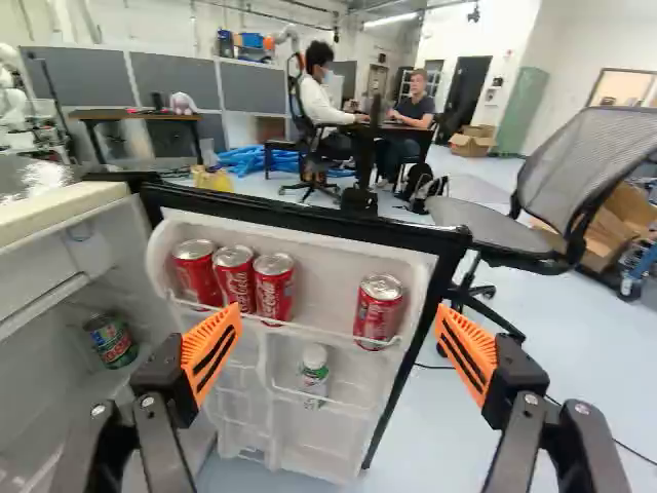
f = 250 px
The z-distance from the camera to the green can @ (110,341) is 0.47 m.
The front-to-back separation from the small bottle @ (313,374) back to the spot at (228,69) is 2.49 m.
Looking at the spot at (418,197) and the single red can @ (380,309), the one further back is the spot at (418,197).
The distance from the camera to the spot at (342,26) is 6.43 m.
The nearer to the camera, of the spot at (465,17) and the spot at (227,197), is the spot at (227,197).
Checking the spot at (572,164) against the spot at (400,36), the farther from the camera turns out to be the spot at (400,36).
